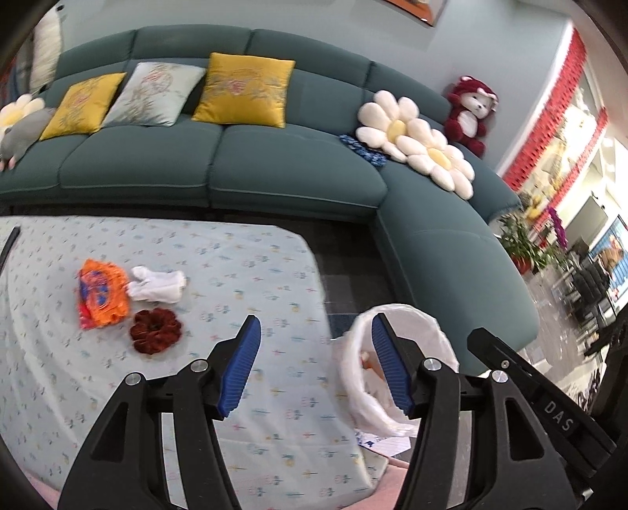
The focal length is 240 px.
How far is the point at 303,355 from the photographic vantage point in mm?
357

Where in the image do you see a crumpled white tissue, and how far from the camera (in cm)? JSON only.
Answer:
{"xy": [157, 288], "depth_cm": 31.3}

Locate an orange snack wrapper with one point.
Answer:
(102, 292)

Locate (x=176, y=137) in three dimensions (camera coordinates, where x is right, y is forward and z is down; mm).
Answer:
(-538, 750, -456)

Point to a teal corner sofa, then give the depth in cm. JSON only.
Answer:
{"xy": [275, 173], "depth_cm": 81.0}

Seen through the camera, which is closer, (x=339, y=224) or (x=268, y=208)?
(x=268, y=208)

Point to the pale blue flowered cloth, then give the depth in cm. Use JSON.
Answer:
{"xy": [243, 251], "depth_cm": 45.9}

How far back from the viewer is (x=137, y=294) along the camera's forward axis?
294mm

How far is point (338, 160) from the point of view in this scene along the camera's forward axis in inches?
37.32

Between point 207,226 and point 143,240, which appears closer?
point 143,240

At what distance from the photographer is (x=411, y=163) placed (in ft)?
3.821

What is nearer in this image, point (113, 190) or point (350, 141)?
point (113, 190)

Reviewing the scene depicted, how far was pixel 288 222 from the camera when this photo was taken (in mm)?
1220

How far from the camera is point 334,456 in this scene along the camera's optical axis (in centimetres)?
25.6

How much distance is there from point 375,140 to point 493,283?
3.083 feet

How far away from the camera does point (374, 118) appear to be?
1.177m

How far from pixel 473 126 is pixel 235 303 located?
1.947m

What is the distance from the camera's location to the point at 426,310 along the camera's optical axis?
26.10 inches

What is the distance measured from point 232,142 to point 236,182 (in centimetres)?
20.9

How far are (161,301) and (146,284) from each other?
0.040 metres

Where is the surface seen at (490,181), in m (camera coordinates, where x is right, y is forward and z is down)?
(1.113, 1.190, -0.466)

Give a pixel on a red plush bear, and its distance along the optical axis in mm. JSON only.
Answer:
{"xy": [471, 114], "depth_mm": 1292}
